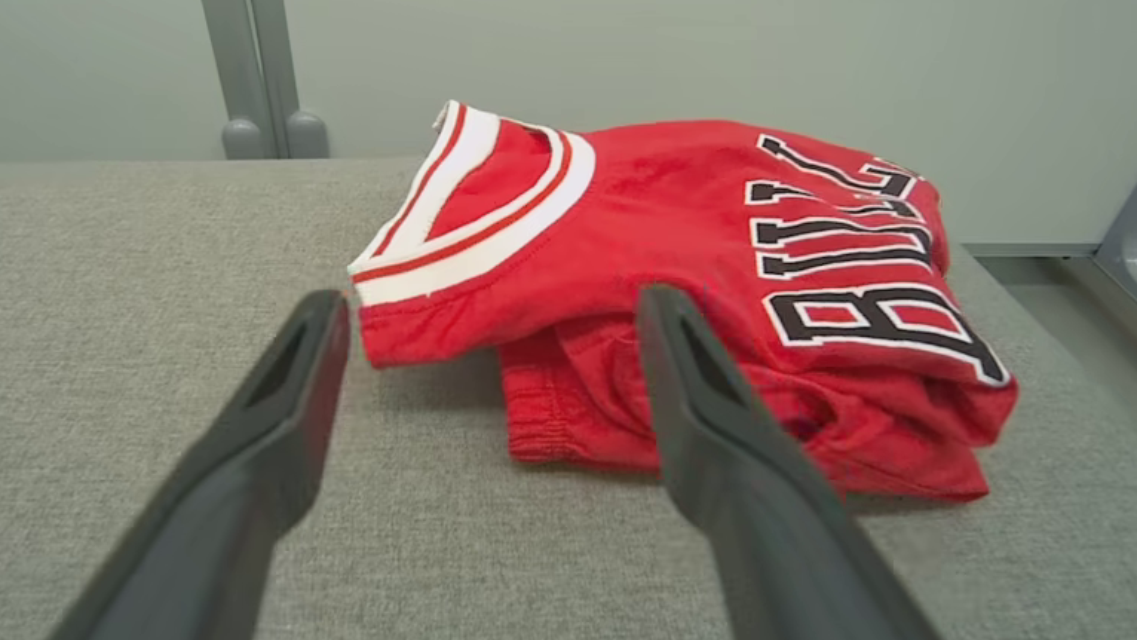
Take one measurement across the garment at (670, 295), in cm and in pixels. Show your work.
Physical size ≈ 18.8 cm
Edge pixels: (351, 266), (967, 323)
Apparent size = sqrt((967 - 351)^2 + (323 - 266)^2) = 619 px
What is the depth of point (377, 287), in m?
0.24
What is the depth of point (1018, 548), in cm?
21.9
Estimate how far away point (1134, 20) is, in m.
0.64
